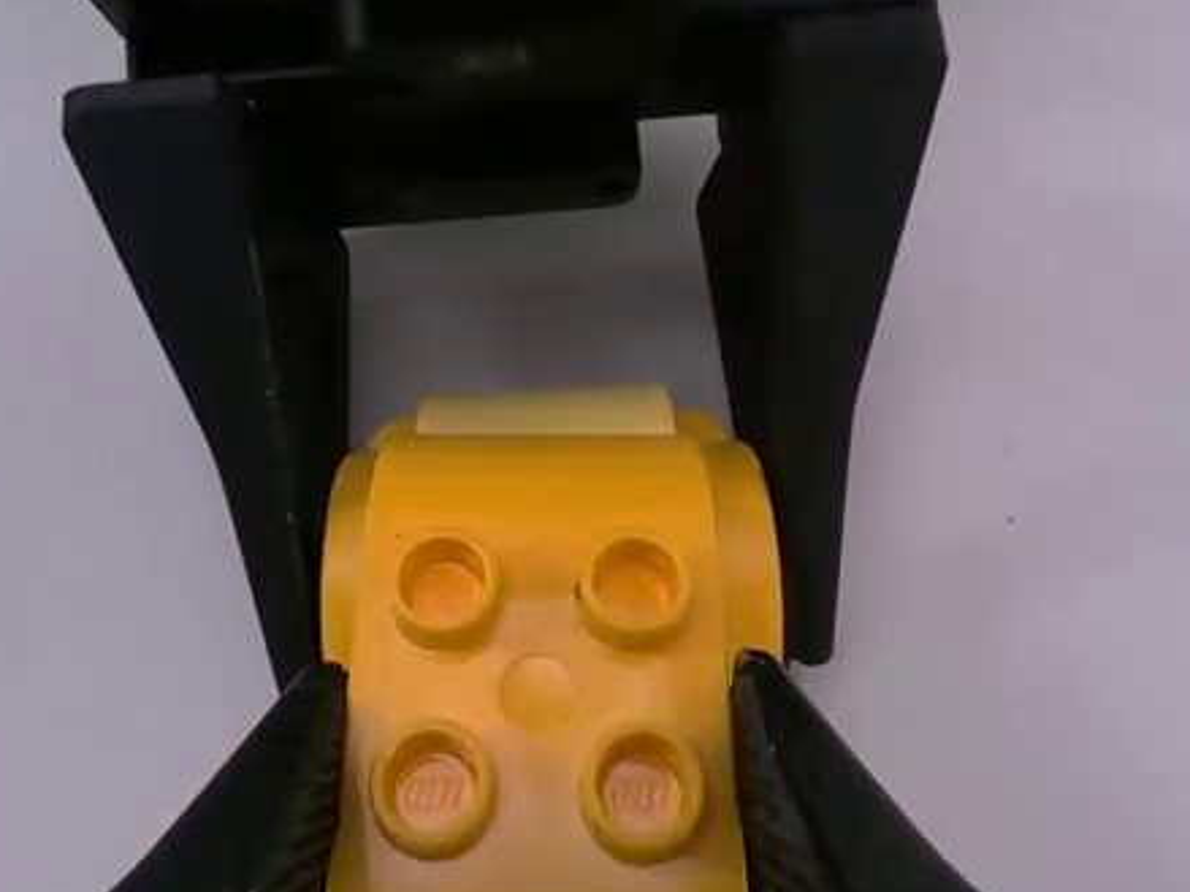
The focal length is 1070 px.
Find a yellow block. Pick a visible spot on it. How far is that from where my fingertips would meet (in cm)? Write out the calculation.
Where the fingertips would meet: at (536, 719), depth ≈ 9.5 cm
Yellow block: at (546, 589), depth ≈ 9.2 cm
Forward = object depth − fingertip depth = 9.2 − 9.5 = -0.3 cm
Right of the fingertips ≈ 0.1 cm
Down from the fingertips ≈ -1.2 cm
Straight-line distance = √(forward² + right² + down²) = √((-0.3)² + 0.1² + (-1.2)²) = 1.2 cm
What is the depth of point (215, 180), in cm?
11.8
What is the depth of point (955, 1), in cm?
22.7
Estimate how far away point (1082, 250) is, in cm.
18.7
